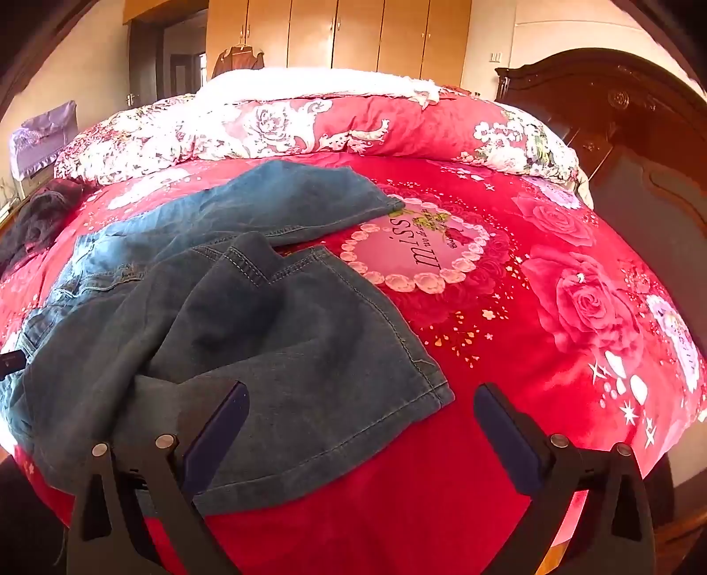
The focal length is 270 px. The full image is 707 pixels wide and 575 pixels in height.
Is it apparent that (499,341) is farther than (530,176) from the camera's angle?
No

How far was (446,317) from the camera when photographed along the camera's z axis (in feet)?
0.802

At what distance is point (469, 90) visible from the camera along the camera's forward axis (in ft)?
5.737

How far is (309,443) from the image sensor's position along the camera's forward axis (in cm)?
14.4

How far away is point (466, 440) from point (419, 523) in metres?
0.067

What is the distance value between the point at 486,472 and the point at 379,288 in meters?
0.188

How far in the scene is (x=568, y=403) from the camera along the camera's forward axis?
7.02 inches

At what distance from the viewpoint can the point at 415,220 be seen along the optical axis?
1.225 ft

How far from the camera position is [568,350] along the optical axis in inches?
8.76

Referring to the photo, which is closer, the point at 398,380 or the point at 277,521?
the point at 277,521

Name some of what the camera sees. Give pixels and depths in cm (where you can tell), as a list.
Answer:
- rolled flower quilt (309, 127): 52.1 cm
- jeans (265, 331): 19.4 cm
- red blanket (507, 487)
- dark wood headboard (619, 133)

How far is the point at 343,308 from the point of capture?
0.729 feet

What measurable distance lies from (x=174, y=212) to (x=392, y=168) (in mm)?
446

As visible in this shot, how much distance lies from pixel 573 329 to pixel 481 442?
0.642 feet

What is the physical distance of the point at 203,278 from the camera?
0.547 feet

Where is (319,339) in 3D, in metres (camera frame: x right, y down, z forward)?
(-0.030, 0.025, 0.195)

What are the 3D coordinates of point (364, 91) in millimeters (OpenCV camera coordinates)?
(11, -505, 502)

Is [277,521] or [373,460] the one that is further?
[373,460]
